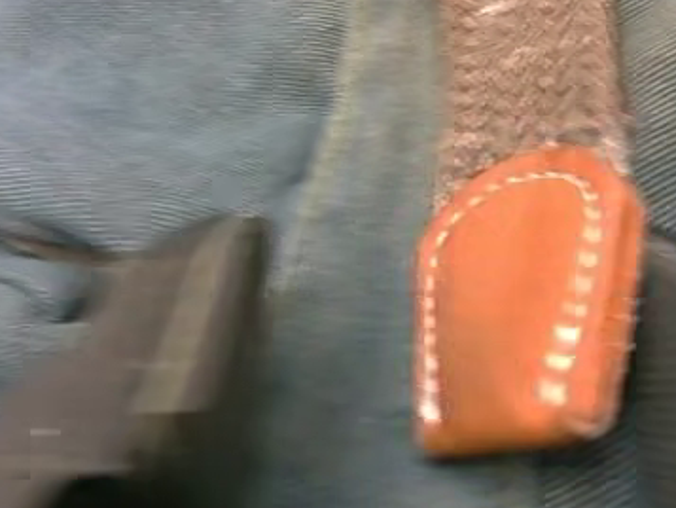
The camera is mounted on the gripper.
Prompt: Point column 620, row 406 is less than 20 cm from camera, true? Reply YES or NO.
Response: YES

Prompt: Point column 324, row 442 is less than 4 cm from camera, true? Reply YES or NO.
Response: NO

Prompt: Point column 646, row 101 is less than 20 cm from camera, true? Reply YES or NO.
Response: YES

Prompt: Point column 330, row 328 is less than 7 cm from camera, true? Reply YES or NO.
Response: NO

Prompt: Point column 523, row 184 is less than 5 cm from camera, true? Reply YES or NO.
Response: NO

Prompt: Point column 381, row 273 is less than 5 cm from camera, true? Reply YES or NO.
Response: NO

